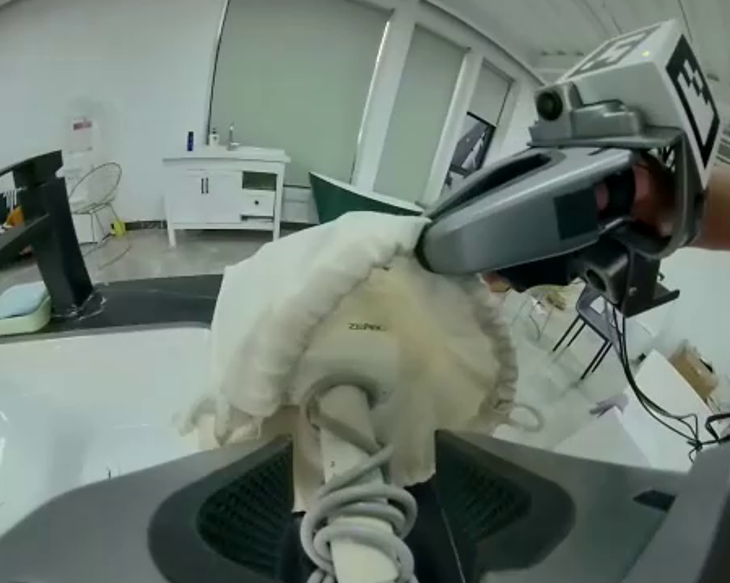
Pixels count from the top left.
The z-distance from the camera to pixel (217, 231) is 2.14 m.
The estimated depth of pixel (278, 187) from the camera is 1.92 m.
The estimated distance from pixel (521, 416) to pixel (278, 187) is 2.42 m.
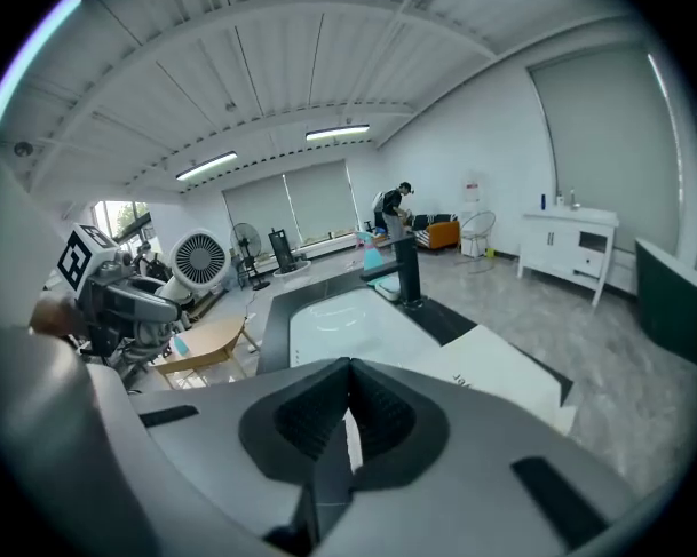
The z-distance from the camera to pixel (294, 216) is 4.38 m.
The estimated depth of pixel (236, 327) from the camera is 1.18 m.
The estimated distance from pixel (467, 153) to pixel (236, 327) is 3.61 m.
